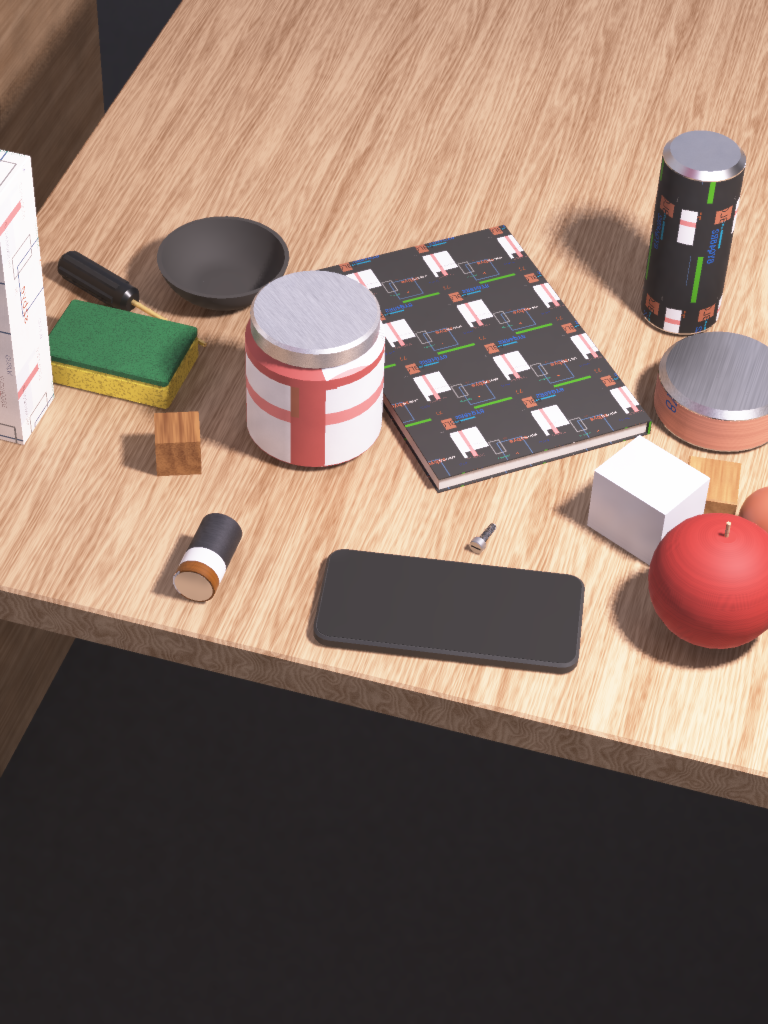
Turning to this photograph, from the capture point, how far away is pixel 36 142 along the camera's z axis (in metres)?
2.057

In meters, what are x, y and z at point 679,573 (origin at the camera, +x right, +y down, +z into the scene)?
(0.166, 0.035, 1.231)

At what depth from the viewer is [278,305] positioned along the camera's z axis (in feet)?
4.361

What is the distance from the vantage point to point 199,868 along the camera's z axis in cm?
228.8

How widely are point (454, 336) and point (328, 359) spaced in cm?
16.3

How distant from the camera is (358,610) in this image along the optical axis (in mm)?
1273

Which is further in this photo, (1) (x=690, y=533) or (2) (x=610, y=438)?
(2) (x=610, y=438)

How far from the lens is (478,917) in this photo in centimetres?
225.5

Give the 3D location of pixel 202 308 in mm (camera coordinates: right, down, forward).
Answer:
(-122, -137, 1477)

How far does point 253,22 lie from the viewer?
68.05 inches

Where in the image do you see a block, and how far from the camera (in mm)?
[644, 497], 1293 mm

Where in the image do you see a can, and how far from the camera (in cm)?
[715, 391], 137.9 cm

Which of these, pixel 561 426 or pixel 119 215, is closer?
pixel 561 426

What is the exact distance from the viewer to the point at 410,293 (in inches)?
58.08

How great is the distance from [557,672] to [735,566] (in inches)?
4.66

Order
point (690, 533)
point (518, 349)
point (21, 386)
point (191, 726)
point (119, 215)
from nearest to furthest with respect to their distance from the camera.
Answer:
1. point (690, 533)
2. point (21, 386)
3. point (518, 349)
4. point (119, 215)
5. point (191, 726)

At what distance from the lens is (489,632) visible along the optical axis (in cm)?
126.4

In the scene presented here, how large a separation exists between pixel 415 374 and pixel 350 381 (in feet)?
0.346

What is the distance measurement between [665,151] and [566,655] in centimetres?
35.1
